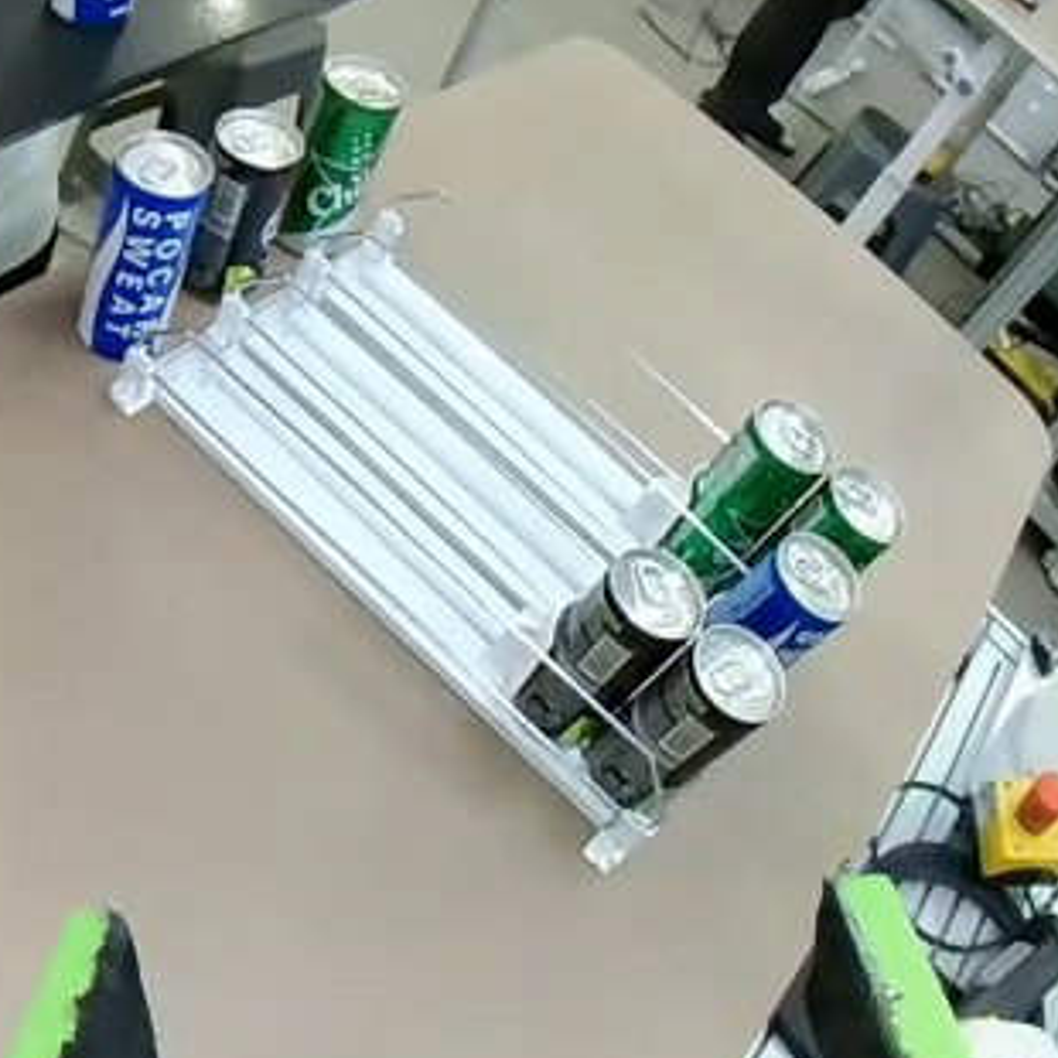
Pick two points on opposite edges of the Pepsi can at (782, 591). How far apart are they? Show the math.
True size ≈ 5.2 cm
Edges: (756, 563), (825, 638)
Size in pixels = √((825 - 756)² + (638 - 563)²) = 102 px
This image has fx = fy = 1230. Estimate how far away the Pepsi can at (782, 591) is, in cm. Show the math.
Depth = focal length · true size / size in pixels = 1230 · 5.2 / 102 = 62.7 cm
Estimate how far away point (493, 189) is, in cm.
90.7
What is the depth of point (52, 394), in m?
0.670
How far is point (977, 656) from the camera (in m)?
1.058
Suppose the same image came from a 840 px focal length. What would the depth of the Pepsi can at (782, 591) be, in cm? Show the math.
Depth = focal length · true size / size in pixels = 840 · 5.2 / 102 = 42.8 cm
